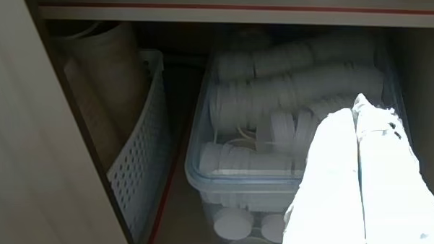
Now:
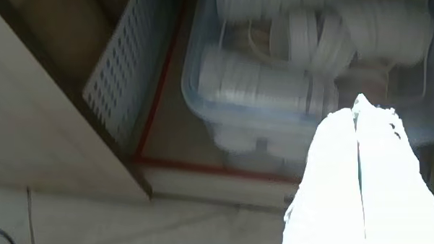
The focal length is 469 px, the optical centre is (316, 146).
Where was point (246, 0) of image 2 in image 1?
[234, 110]
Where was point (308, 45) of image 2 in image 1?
[288, 133]
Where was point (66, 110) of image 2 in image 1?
[92, 182]
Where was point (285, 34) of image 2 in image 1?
[268, 128]
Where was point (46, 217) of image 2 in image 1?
out of view
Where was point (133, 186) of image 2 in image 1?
out of view
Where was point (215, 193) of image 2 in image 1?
out of view
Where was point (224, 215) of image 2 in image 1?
out of view
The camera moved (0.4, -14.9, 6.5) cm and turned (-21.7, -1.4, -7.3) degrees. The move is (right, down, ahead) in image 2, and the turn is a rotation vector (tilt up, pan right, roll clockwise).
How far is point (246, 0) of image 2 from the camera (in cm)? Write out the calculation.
In image 1: (234, 110)
Lens distortion: small
Corrected for the turn = (234, 110) rotated by (21.7, 1.4, 7.3) degrees = (255, -94)
Disparity in y = -94 − 0 = -94 px
Pixels from centre = -94 − 146 = -240 px
Depth = (focal length × move down − pixels from centre × move ahead) ÷ disparity = (469 × (-14.9) − (-240) × 6.5) ÷ (-94) = (-6988.1 − (-1560)) ÷ (-94) = -5428.1 ÷ (-94) = 57.7 cm
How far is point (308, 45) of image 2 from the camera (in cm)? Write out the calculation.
In image 1: (288, 133)
Lens distortion: small
Corrected for the turn = (288, 133) rotated by (21.7, 1.4, 7.3) degrees = (312, -58)
Disparity in y = -58 − 45 = -103 px
Pixels from centre = -58 − 146 = -204 px
Depth = (focal length × move down − pixels from centre × move ahead) ÷ disparity = (469 × (-14.9) − (-204) × 6.5) ÷ (-103) = (-6988.1 − (-1326)) ÷ (-103) = -5662.1 ÷ (-103) = 55.0 cm
